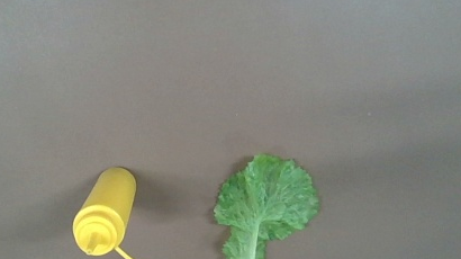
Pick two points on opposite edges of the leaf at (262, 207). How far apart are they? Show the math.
Actual size ≈ 14.5 cm
Endpoints: (223, 258), (296, 164)
Apparent size = √((296 − 223)² + (258 − 164)²) = 119 px
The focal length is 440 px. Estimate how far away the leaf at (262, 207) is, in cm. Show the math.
Distance = focal length × actual size ÷ apparent size = 440 × 14.5 ÷ 119 = 53.6 cm
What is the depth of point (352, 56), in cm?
49.2
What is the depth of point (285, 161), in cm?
51.7
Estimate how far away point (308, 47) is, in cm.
49.0
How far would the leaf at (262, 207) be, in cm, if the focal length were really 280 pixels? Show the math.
Distance = focal length × actual size ÷ apparent size = 280 × 14.5 ÷ 119 = 34.1 cm
